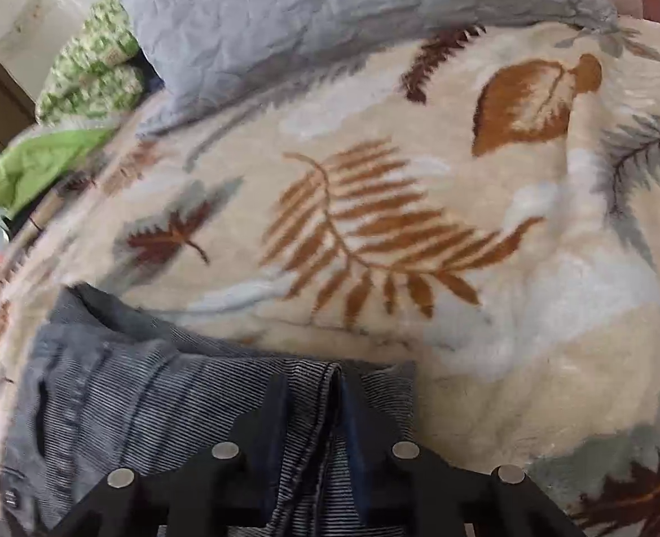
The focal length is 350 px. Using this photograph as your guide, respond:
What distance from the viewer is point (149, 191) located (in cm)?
34.0

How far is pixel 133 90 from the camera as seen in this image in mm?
507

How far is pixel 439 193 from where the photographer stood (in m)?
0.191

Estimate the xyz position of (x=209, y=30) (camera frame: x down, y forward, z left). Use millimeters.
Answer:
(-296, 335, 142)

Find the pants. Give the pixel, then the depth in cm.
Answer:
[171,380], 13.1 cm

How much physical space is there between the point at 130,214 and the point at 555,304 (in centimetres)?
37.5

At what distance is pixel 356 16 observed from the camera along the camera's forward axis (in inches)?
11.67

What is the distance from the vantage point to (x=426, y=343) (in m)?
0.139

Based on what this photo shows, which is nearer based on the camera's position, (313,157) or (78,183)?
(313,157)

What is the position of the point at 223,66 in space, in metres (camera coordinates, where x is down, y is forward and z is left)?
(-0.239, 0.342, 0.120)

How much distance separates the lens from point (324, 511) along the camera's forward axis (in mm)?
90

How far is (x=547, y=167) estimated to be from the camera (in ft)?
0.554

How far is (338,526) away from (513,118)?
254 mm

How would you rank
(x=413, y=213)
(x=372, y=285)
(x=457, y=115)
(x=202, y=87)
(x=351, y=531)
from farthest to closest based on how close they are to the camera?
(x=202, y=87) → (x=457, y=115) → (x=413, y=213) → (x=372, y=285) → (x=351, y=531)

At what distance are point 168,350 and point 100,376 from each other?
3.9 cm

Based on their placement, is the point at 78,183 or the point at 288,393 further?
the point at 78,183

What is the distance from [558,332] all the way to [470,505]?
0.067 metres

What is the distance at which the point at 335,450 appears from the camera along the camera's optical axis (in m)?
0.106
